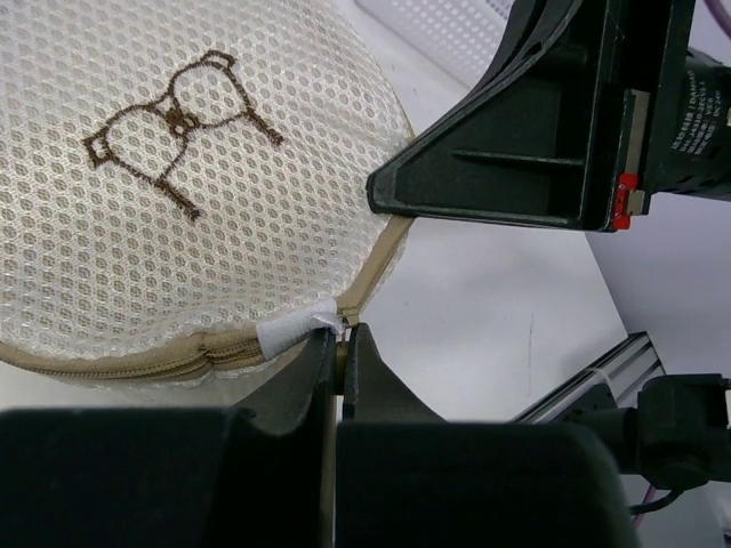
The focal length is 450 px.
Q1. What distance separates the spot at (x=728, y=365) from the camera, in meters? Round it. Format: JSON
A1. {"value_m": 0.60}

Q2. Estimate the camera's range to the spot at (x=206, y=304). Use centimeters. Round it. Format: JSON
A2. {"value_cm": 13}

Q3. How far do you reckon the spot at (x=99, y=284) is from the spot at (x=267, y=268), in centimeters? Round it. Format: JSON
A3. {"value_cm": 5}

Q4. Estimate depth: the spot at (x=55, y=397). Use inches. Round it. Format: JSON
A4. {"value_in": 9}

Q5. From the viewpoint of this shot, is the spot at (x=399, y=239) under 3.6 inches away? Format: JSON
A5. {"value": false}

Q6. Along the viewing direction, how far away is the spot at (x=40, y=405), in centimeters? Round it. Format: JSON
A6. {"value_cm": 23}

